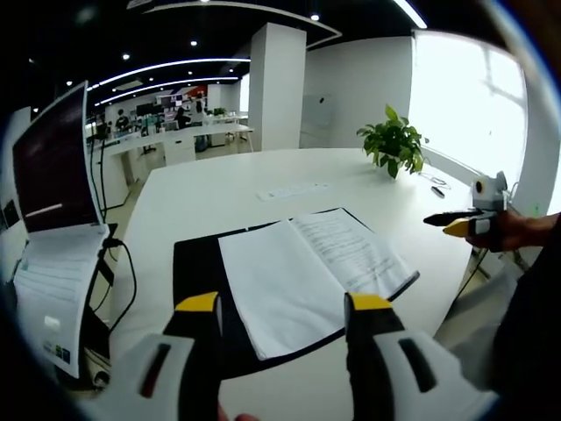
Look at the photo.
| the surface at (162, 281) distance from viewpoint | 0.29 m |
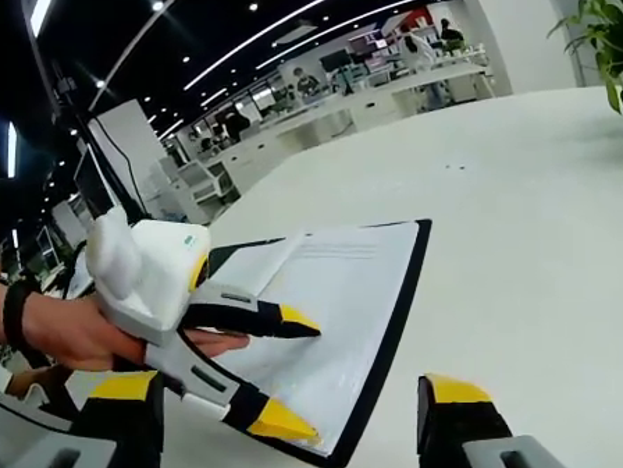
| the surface at (273, 393) distance from viewpoint | 0.23 m |
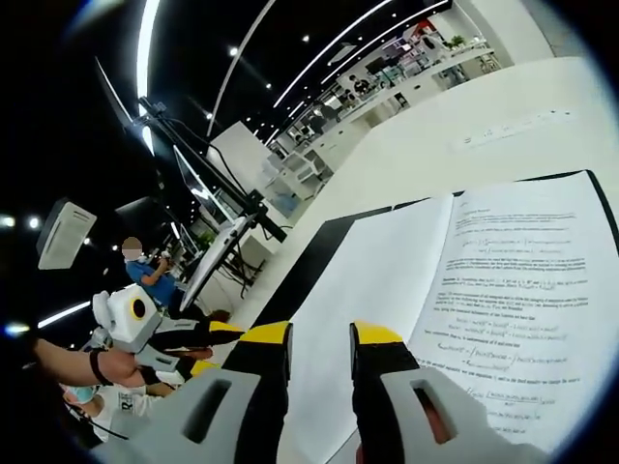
| the surface at (305, 80) distance from viewpoint | 4.40 m |
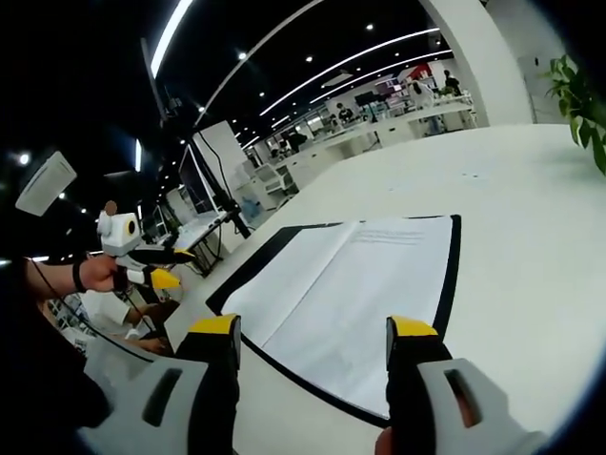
| the surface at (321, 327) distance from viewpoint | 0.22 m |
